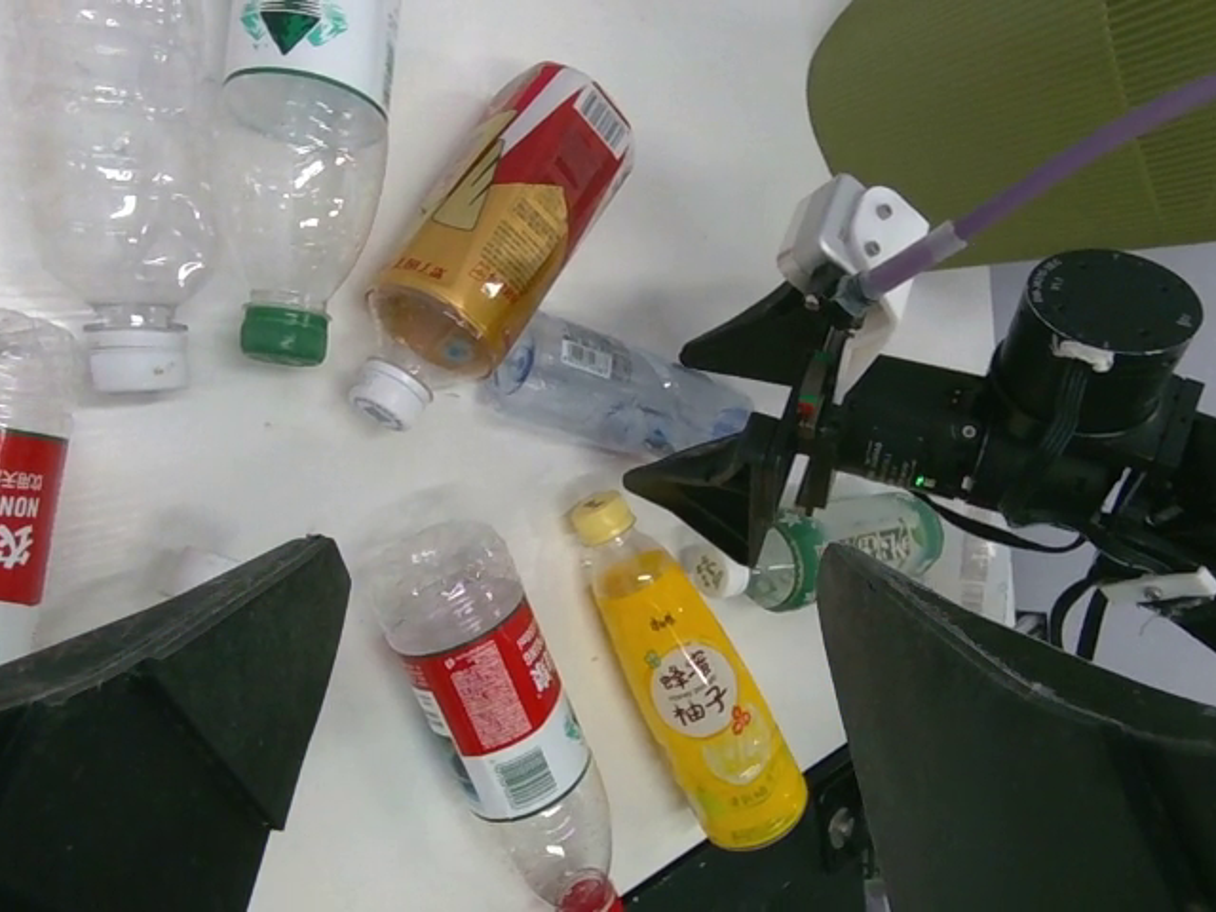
The white cap seen at (388,394) would linger in the frame longest under a pan in which direction, left or right?
Answer: left
Setting something down next to the bottle seen at (702,703) but not between the bottle seen at (702,703) and the green cap seen at (282,331), which side of the bottle seen at (702,703) should it go, right or left?
Answer: right
If a laser pointer's dot moved from the white cap seen at (388,394) to the yellow cap seen at (601,517) on a screen displaying this picture, would it travel left or right?
Answer: right
With only leftward moves allowed in the camera's view, which of the yellow cap seen at (601,517) or the green cap seen at (282,331) should be moved to close the gap between them?
Answer: the yellow cap
